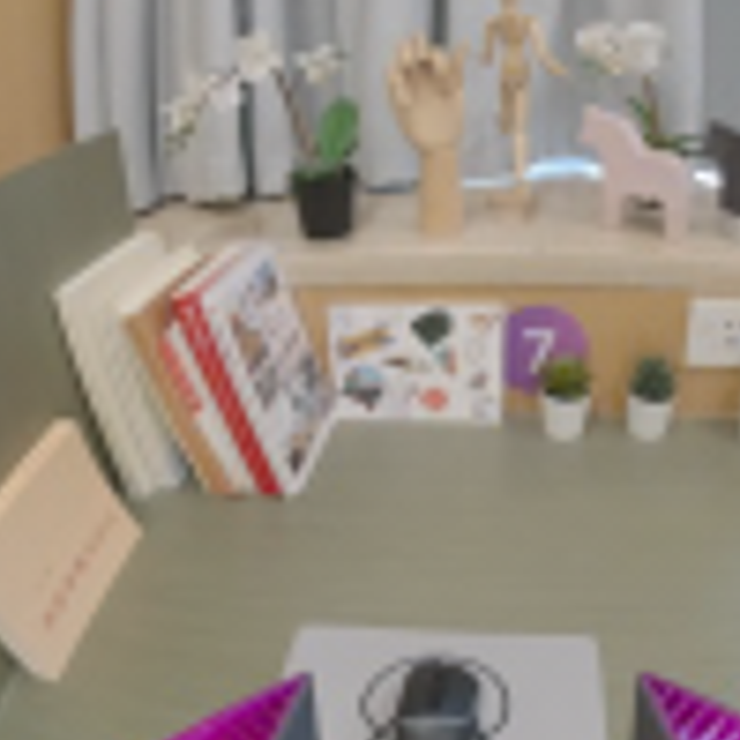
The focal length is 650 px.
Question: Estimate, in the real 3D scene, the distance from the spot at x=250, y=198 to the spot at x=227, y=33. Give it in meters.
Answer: roughly 0.317 m

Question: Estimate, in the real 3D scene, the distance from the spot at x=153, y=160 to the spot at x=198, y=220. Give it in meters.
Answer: roughly 0.223 m

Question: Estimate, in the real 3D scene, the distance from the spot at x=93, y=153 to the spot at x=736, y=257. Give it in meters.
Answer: roughly 0.831 m

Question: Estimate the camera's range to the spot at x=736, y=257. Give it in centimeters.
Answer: Depth: 74.6 cm.

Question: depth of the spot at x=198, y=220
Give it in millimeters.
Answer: Close to 1120 mm.

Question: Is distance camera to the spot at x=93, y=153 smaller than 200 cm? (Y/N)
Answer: Y

